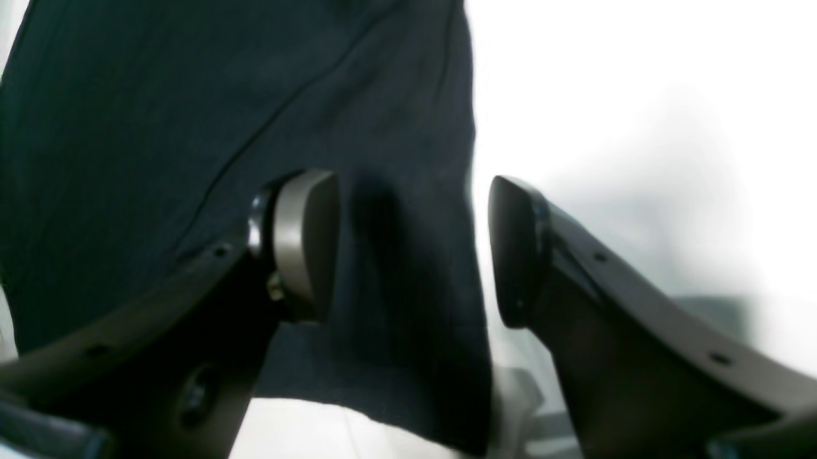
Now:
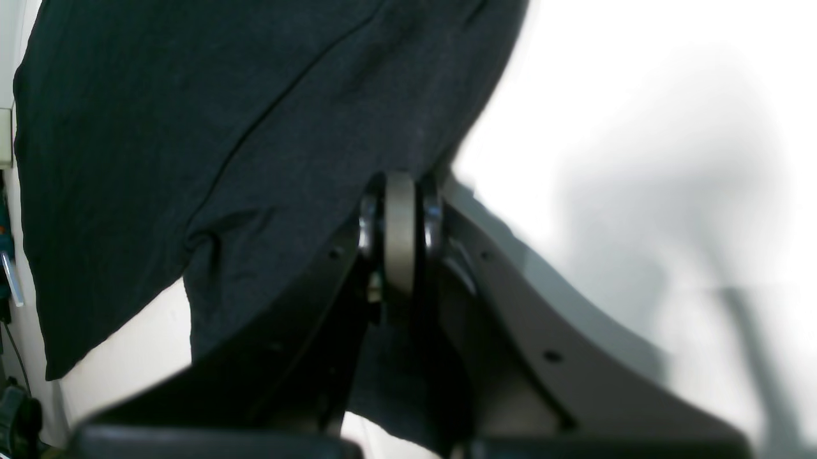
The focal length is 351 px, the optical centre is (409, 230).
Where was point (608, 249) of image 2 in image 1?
hidden
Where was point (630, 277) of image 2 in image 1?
hidden
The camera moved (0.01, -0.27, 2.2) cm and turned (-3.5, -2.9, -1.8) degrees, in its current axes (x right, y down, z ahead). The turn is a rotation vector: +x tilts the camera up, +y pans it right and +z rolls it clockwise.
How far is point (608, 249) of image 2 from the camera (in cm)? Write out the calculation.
Same point in image 1: hidden, so can't triangulate
Depth by eye ~ 9.2 cm
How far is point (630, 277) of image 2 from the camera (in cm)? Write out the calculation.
Same point in image 1: hidden, so can't triangulate
Depth by eye ~ 8.9 cm
